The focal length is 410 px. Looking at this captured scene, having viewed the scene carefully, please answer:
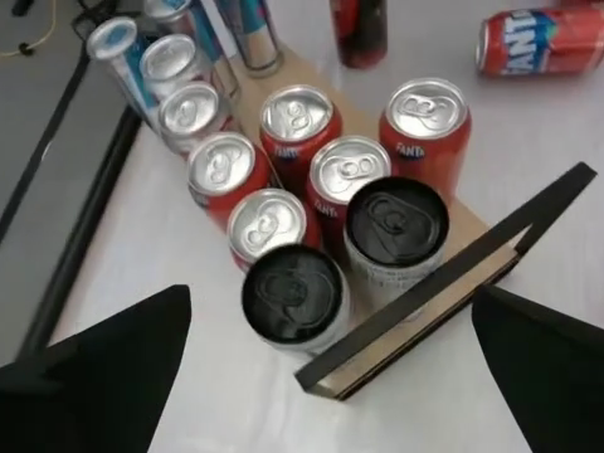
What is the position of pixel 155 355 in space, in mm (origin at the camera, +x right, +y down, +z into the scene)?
(-31, 27, 84)

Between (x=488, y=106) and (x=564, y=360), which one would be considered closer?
(x=564, y=360)

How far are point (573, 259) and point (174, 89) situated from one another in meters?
0.390

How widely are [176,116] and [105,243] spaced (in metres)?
0.243

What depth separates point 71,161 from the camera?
5.511 feet

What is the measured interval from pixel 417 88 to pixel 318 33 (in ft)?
1.109

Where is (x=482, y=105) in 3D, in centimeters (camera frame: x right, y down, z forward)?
(20.5, -13.8, 46.9)

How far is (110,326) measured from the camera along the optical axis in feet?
0.255

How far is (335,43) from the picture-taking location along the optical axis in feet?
1.824

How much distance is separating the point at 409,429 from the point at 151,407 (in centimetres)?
32.1

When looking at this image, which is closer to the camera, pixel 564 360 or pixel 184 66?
pixel 564 360

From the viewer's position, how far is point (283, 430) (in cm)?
36.5

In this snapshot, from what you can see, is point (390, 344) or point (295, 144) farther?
point (390, 344)

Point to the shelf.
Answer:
(476, 232)

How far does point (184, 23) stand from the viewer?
0.378 metres

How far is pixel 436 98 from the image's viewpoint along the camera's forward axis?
280mm

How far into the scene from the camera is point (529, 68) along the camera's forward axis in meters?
0.449

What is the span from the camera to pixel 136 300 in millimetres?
450
